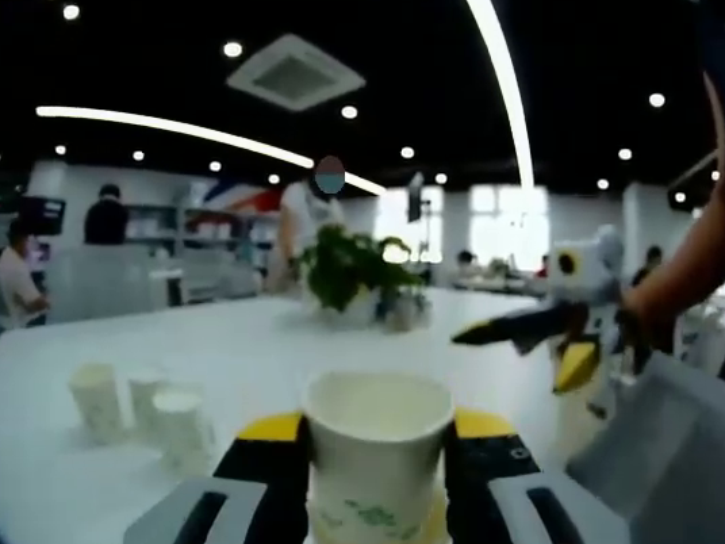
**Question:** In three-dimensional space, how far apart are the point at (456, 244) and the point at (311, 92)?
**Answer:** 4.3 metres

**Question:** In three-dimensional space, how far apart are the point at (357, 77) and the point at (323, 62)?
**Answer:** 0.3 metres

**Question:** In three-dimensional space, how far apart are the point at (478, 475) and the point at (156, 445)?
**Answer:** 0.3 metres

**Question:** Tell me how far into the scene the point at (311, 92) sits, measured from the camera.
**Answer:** 2.3 metres

